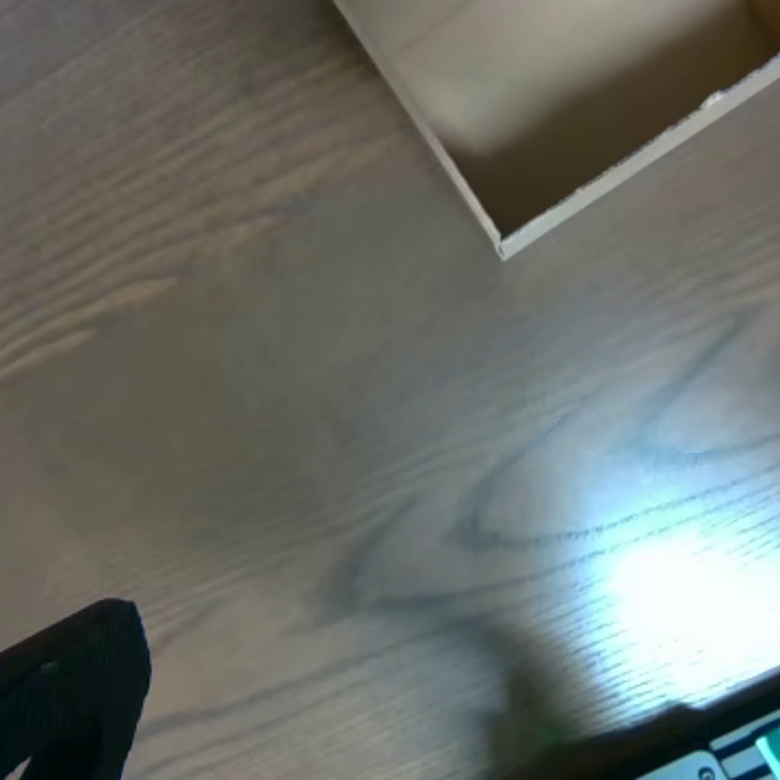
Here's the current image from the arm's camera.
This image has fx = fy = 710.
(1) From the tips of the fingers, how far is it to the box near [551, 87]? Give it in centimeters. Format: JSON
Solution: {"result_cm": 35.9}
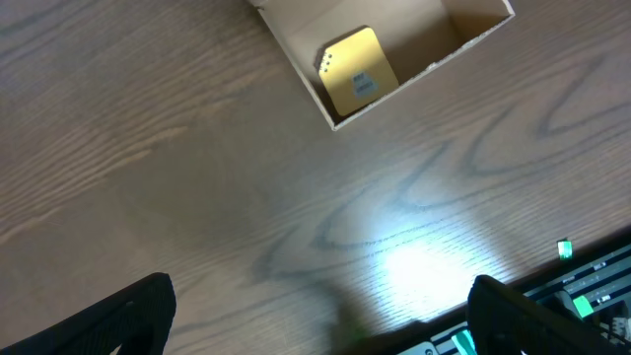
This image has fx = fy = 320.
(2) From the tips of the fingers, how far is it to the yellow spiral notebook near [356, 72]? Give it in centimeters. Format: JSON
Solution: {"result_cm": 33.2}
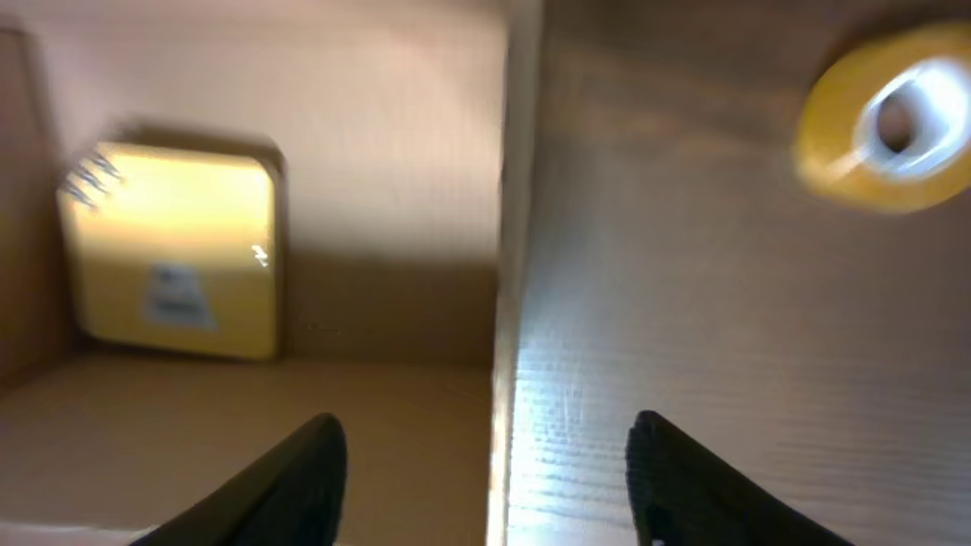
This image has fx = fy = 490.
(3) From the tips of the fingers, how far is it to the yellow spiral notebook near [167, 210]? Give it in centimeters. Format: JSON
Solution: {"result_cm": 16.3}
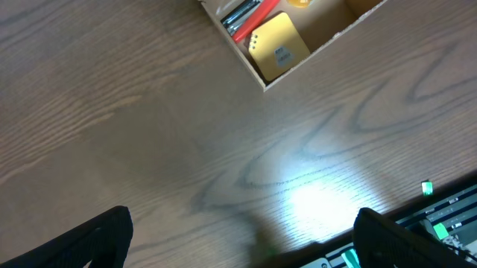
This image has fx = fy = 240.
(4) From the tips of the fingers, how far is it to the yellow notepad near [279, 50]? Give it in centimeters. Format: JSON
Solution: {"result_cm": 33.0}
